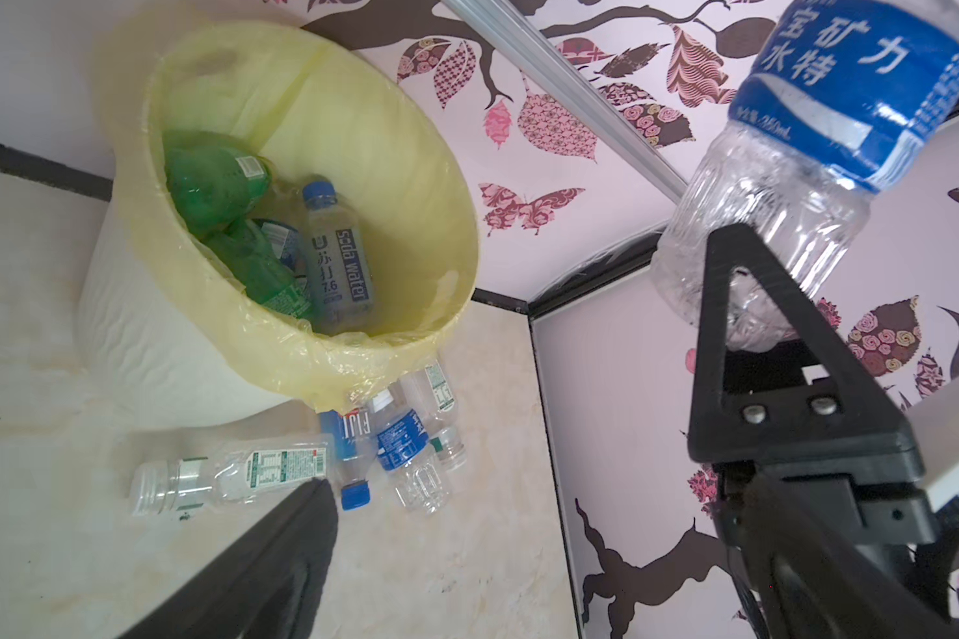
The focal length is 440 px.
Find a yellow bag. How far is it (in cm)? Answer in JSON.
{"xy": [258, 82], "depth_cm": 37.4}
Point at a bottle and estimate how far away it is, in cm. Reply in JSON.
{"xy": [865, 65], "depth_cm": 13.8}
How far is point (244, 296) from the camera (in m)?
0.24
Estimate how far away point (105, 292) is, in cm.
32.7
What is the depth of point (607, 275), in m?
0.92
